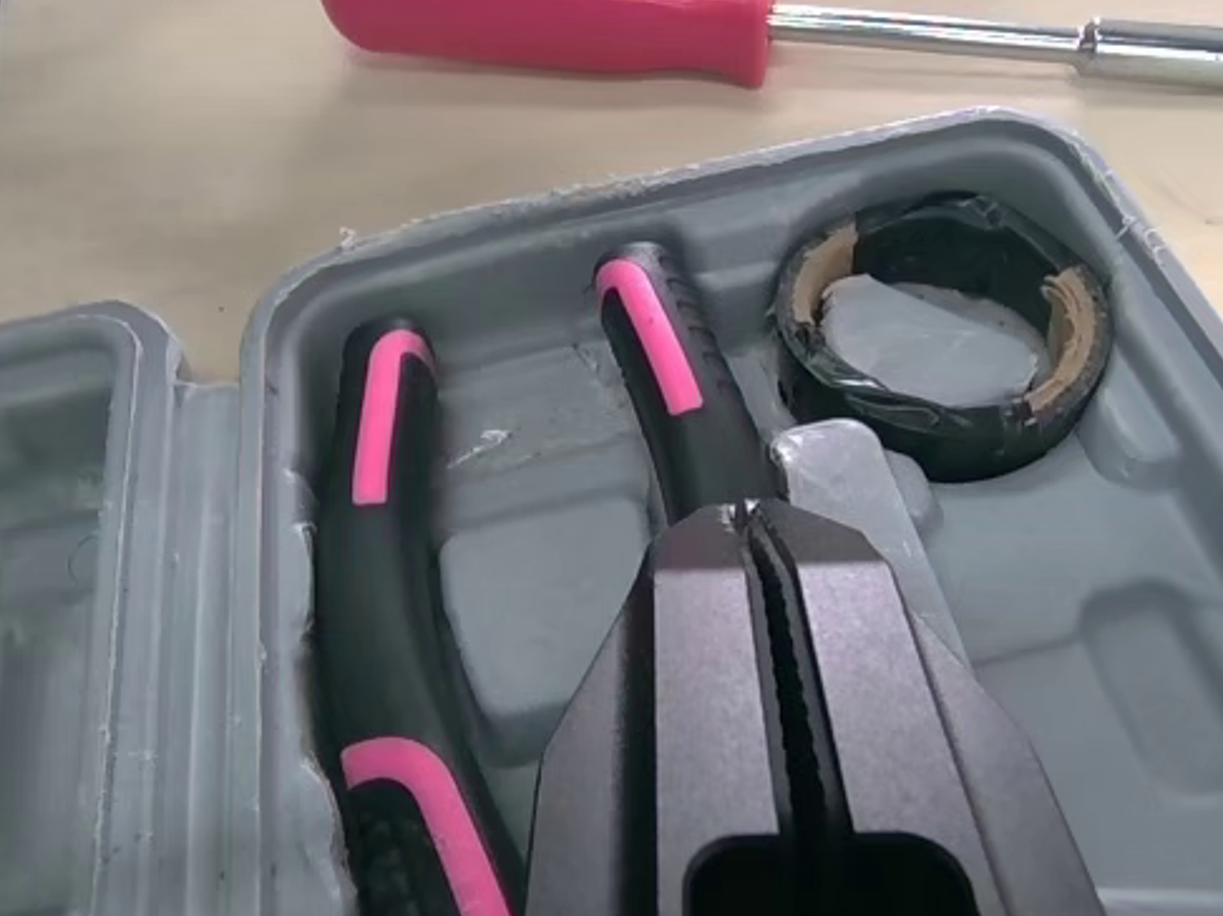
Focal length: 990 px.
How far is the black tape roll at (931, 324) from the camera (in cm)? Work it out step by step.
Physical span ≈ 4.5 cm
Endpoints: (789, 259), (1088, 397)
Span in the image = √((1088 − 789)² + (397 − 259)²) = 329 px
Distance = focal length × physical span / span in the image = 990 × 4.5 / 329 = 13.5 cm
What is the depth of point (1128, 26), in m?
0.18
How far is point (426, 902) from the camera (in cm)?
9.7
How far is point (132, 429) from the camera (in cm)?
12.7
